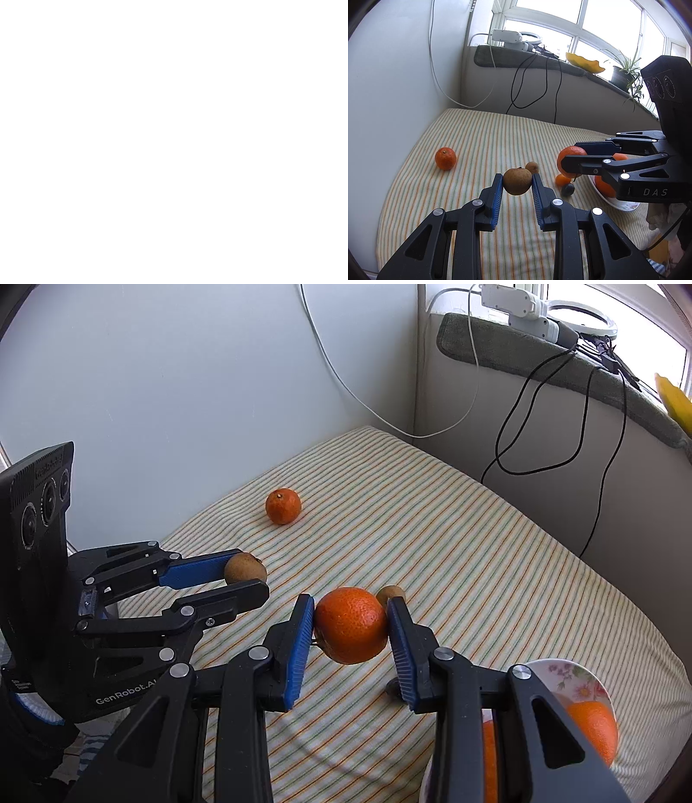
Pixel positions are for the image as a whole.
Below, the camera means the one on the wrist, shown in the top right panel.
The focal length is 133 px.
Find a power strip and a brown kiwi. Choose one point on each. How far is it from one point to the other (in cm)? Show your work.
Power strip: pixel (506, 35), depth ~ 36.9 cm
Brown kiwi: pixel (517, 181), depth ~ 10.6 cm
Offset in the image plane ~ 42.8 cm
Depth offset = 36.9 - 10.6 = 26.3 cm
Total distance = sqrt(offset in the image plane**2 + depth offset**2) = sqrt(42.8**2 + 26.3**2) = 50.2 cm
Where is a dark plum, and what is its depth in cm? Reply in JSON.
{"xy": [568, 189], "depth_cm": 19.6}
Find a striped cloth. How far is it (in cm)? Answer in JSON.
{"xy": [477, 142], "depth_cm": 26.8}
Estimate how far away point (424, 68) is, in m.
0.194
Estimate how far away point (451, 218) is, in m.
0.064
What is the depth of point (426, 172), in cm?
18.3
